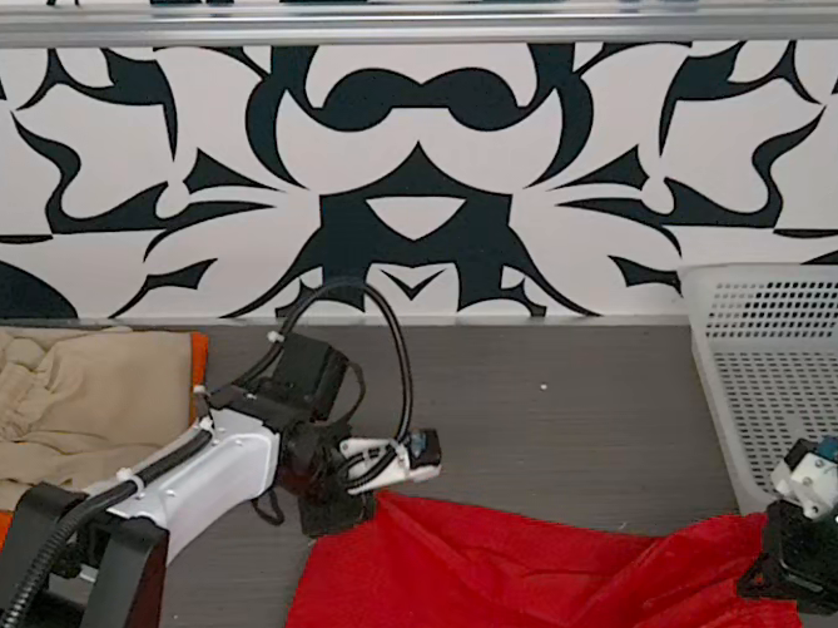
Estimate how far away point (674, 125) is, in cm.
108.5
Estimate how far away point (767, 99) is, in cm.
105.0
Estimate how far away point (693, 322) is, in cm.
111.0
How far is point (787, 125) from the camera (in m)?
1.079
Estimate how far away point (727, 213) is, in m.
1.175
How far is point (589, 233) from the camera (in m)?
1.193
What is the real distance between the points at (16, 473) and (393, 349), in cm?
45.3
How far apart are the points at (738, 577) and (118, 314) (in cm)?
85.4
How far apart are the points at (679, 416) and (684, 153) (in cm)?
30.7
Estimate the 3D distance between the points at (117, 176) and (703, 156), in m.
0.691
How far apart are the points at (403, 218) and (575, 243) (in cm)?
22.2
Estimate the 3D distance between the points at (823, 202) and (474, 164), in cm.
43.4
